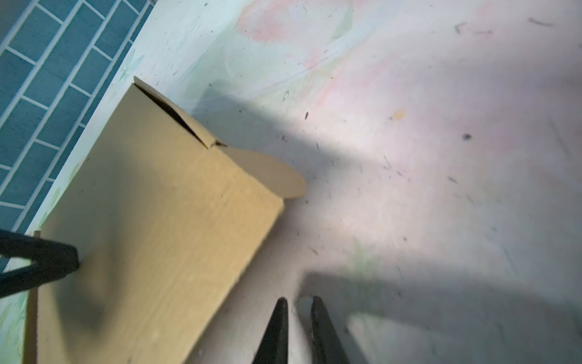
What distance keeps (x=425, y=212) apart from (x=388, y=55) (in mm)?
95

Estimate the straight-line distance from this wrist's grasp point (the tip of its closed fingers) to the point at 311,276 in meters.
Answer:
0.017

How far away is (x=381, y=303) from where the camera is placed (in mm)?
88

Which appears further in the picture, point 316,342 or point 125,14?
point 125,14

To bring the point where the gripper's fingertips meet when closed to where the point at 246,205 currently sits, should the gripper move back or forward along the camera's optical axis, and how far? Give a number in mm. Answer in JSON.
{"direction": "back", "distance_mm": 22}

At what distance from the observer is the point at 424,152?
0.100 meters

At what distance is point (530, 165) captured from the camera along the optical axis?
0.080m

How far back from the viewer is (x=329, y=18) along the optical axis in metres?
0.166

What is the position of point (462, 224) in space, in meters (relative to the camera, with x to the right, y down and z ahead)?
(0.068, 0.013, 0.084)

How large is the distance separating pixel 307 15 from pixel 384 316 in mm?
218

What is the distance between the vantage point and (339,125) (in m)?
0.128

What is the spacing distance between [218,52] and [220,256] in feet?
0.822

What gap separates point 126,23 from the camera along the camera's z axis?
0.479m

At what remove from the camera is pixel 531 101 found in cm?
8.7

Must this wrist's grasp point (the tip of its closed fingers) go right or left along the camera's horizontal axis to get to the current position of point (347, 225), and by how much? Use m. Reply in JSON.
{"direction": "right", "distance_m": 0.028}

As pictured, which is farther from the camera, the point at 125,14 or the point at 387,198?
the point at 125,14

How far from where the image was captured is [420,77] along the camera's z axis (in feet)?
0.372

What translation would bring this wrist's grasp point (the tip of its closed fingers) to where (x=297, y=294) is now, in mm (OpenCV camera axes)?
(2, 0, 12)

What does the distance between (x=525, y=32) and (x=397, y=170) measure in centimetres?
8.3

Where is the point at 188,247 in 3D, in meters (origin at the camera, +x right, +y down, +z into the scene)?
(-0.041, 0.020, 0.079)

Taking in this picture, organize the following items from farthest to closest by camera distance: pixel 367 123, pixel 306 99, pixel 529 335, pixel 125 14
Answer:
pixel 125 14 → pixel 306 99 → pixel 367 123 → pixel 529 335

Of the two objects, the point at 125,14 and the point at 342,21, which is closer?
the point at 342,21

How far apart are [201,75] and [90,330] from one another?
0.241 m

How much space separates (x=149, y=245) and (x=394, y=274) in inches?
4.25

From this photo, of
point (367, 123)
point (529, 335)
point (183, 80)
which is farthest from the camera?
point (183, 80)

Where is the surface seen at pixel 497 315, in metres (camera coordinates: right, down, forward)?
(0.071, 0.041, 0.072)

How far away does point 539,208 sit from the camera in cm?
7.5
